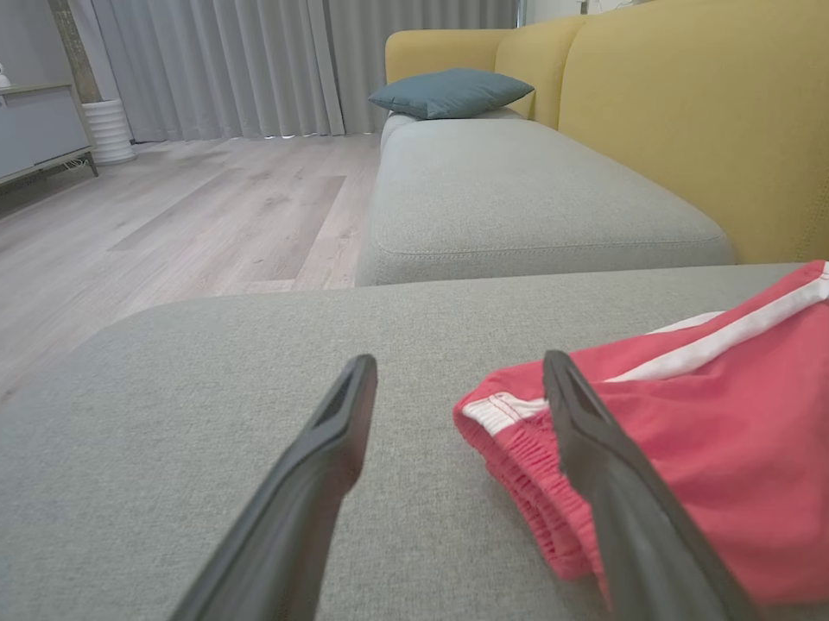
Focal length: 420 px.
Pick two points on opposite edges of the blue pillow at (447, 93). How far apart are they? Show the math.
True size ≈ 65.5 cm
Endpoints: (369, 97), (532, 90)
Apparent size = √((532 - 369)² + (97 - 90)²) = 163 px
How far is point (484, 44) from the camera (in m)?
2.408
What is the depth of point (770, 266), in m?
0.437
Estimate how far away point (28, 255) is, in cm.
142.3
